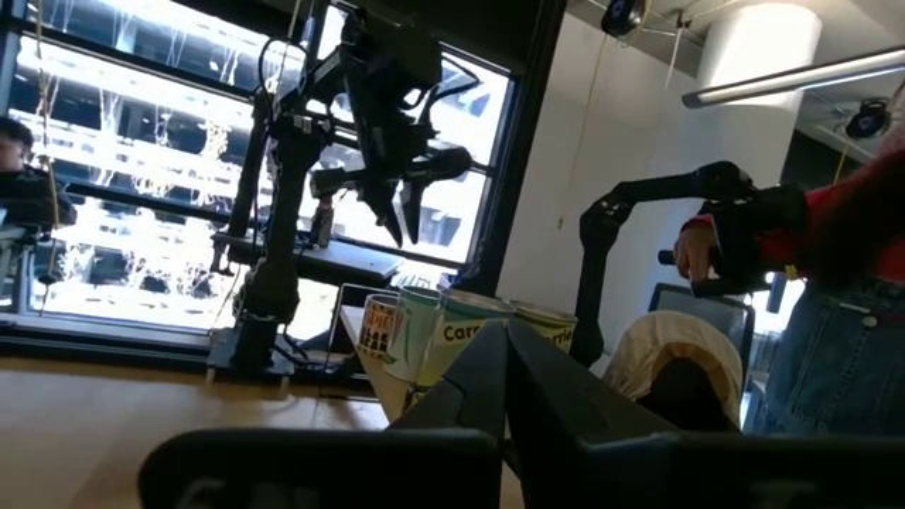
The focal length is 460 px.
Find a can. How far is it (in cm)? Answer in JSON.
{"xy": [555, 324], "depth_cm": 40.4}
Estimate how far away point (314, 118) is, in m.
0.712
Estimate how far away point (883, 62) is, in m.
2.083
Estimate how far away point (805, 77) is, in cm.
236.3
